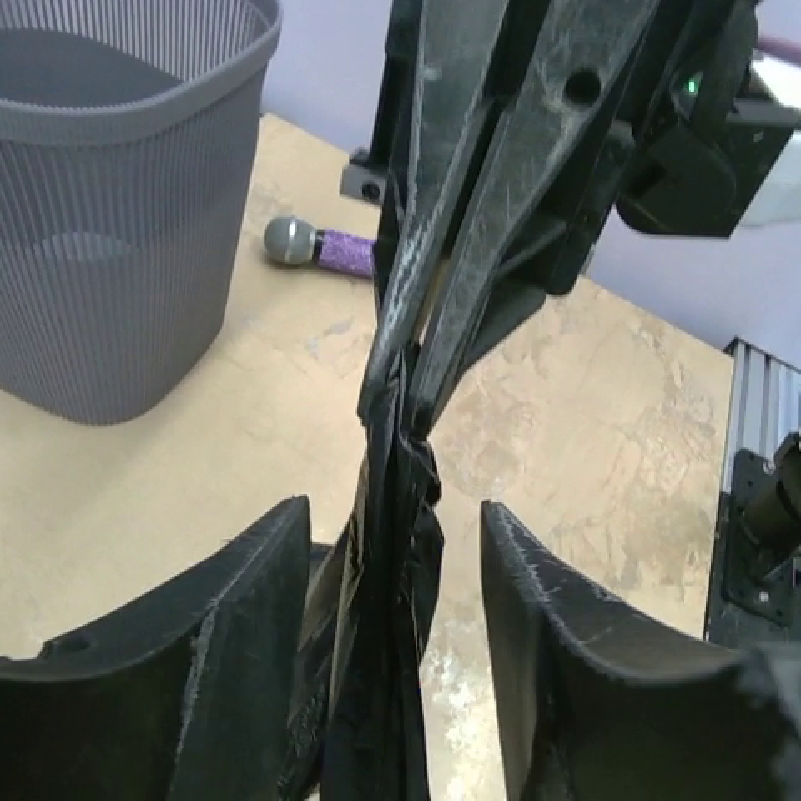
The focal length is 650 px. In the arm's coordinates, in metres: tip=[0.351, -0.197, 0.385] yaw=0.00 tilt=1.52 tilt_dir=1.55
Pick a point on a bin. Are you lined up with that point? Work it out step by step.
Bin: pixel (70, 141)
Going straight down, the gripper lands at: (392, 513)
Gap right in the picture ≈ -0.149 m
Gap up in the picture ≈ 0.223 m
Picture right, in the arm's axes = (cos(yaw), sin(yaw)) = (cos(0.00), sin(0.00)) = (1.000, 0.000)
Picture up, in the arm's axes = (-sin(yaw), cos(yaw)) = (0.000, 1.000)
Move = gap right * picture right + gap up * picture up = -0.149 * (1.000, 0.000) + 0.223 * (0.000, 1.000) = (-0.149, 0.223) m
Goal = tip + move = (0.351, -0.197) + (-0.149, 0.223) = (0.202, 0.026) m
Distance to move = sqrt((-0.149)^2 + 0.223^2) = 0.268 m
Lined up (within 0.02 m)? 0.268 >= 0.02, so no
